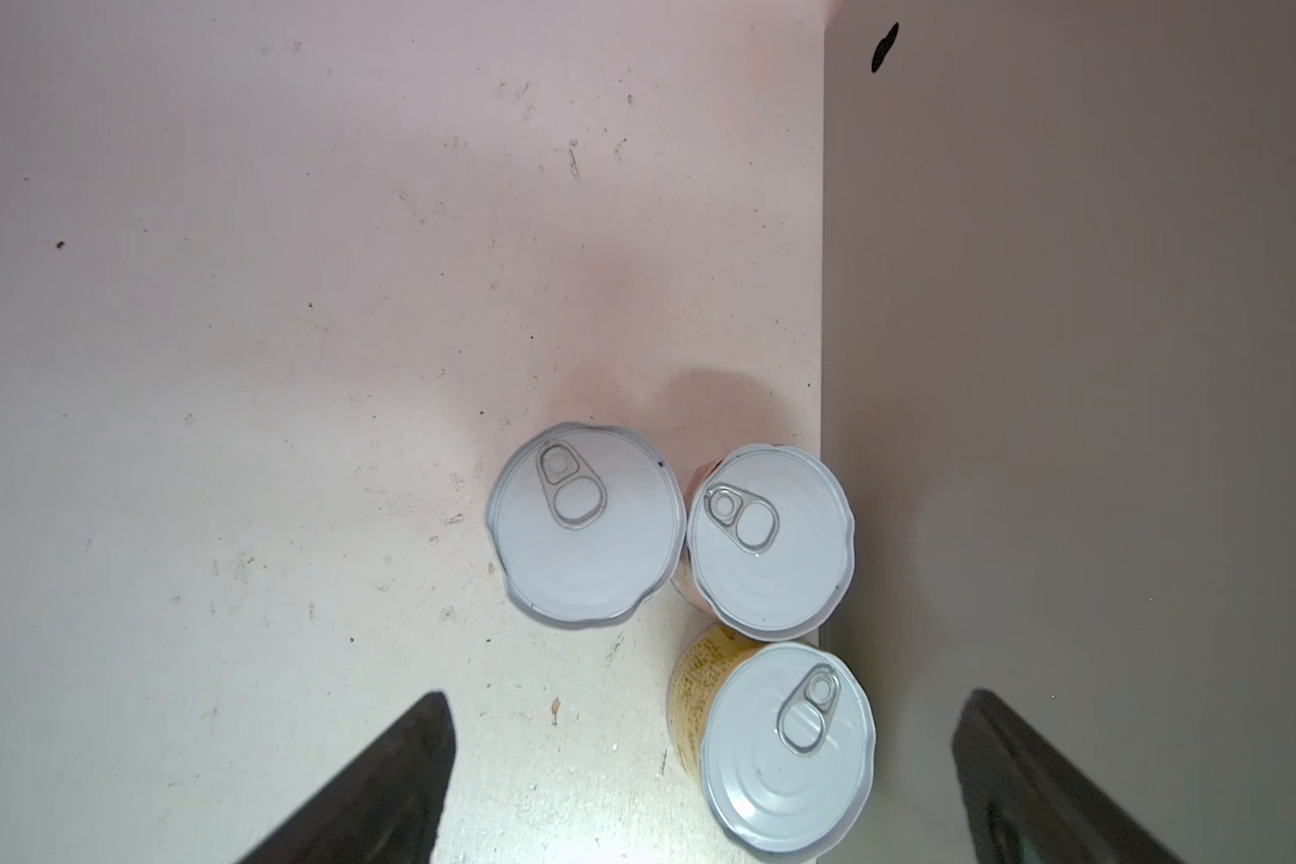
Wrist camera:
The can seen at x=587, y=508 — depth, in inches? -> Around 8.2 inches.
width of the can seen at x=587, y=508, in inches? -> Around 2.8 inches.
